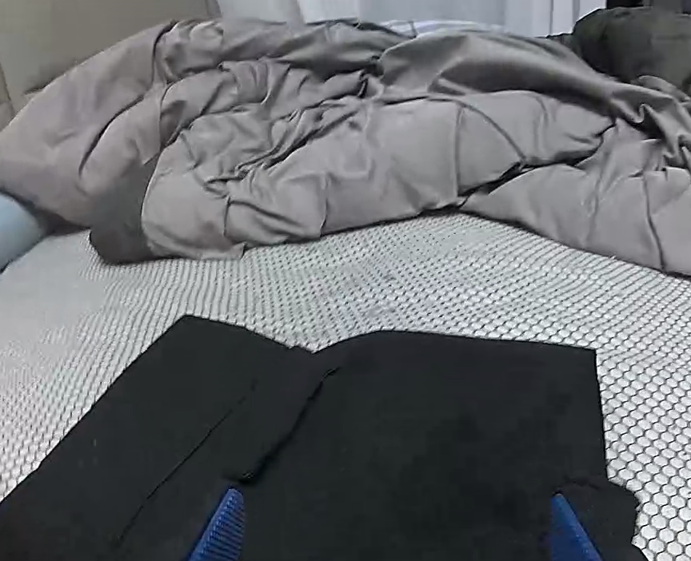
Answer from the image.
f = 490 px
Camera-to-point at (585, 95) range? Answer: Depth: 0.54 m.
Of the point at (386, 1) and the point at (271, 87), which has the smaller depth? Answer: That's the point at (271, 87).
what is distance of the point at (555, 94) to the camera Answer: I'd say 0.56 m.
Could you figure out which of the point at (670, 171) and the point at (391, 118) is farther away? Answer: The point at (391, 118), I'd say.
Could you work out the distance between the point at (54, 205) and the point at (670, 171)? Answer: 0.86 m
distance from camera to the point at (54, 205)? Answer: Approximately 0.69 m.
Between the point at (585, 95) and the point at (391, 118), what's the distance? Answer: It comes to 0.25 m.
